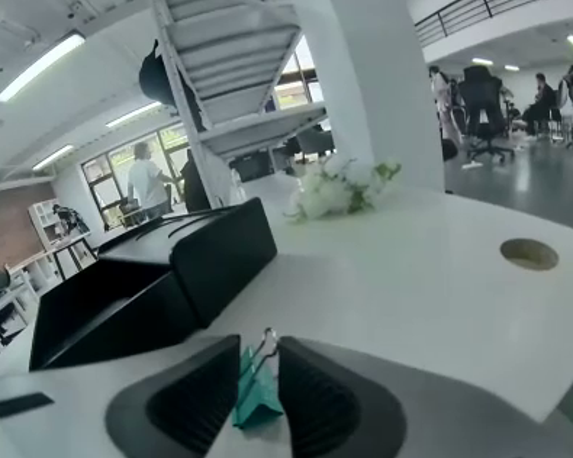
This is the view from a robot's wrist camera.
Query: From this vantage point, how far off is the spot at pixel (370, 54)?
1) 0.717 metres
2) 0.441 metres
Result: 2
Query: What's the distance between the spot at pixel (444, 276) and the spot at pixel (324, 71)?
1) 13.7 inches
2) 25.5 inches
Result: 2
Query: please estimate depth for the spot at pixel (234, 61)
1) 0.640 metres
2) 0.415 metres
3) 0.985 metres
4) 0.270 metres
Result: 3
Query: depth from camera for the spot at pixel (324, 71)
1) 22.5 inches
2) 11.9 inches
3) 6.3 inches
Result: 1
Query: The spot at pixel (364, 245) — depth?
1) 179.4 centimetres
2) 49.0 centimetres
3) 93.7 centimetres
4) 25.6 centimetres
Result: 4
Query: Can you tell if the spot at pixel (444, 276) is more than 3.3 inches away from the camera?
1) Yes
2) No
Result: 1
